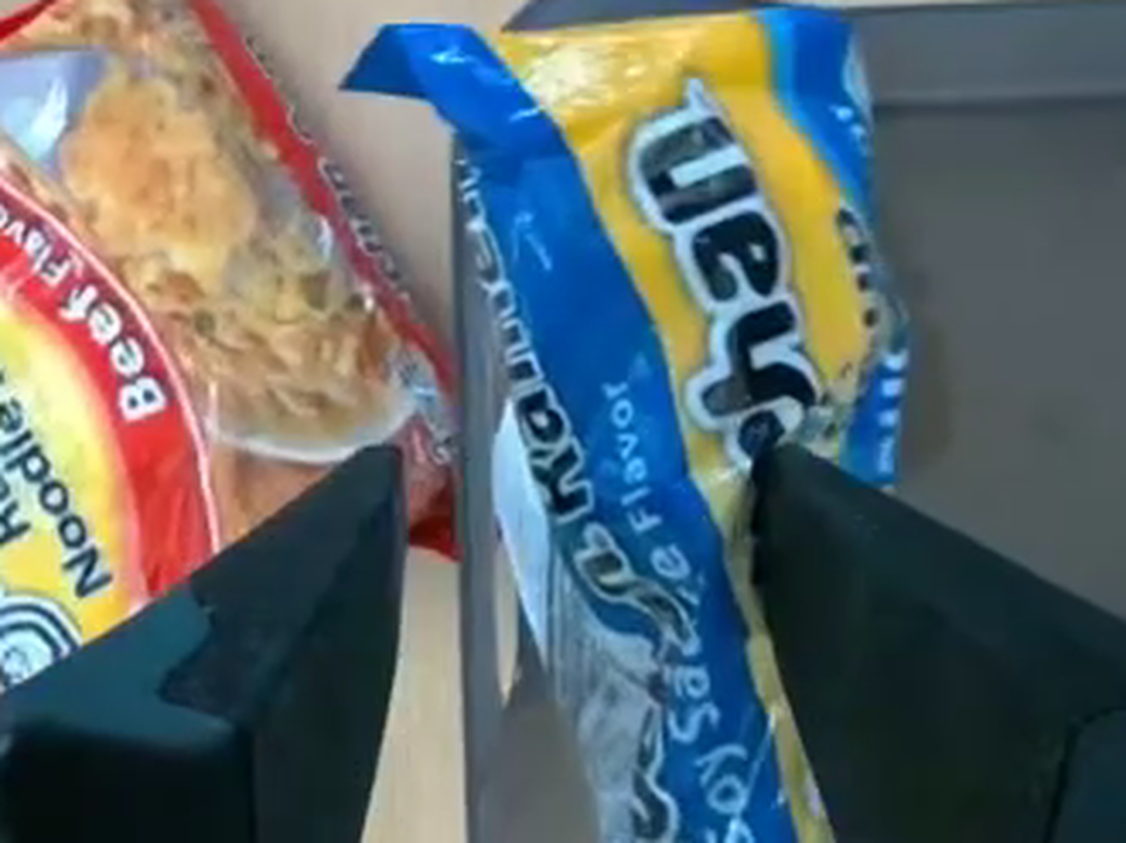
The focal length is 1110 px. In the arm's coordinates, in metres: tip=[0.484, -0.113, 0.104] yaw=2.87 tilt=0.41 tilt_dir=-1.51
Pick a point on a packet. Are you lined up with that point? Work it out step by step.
Packet: at (73, 284)
Going straight down, the gripper lands at: (576, 487)
Offset right in the image ~ -0.093 m
Offset up in the image ~ 0.025 m
Image right, in the arm's axes = (cos(yaw), sin(yaw)) = (cos(2.87), sin(2.87)) = (-0.963, 0.268)
Image up, in the arm's axes = (-sin(yaw), cos(yaw)) = (-0.268, -0.963)
Move = offset right * image right + offset up * image up = -0.093 * (-0.963, 0.268) + 0.025 * (-0.268, -0.963) = (0.083, -0.049) m
Target = tip + move = (0.484, -0.113) + (0.083, -0.049) = (0.567, -0.162) m
Distance to move = sqrt(0.083**2 + (-0.049)**2) = 0.096 m
Lined up (within 0.02 m)? 0.096 >= 0.02, so no
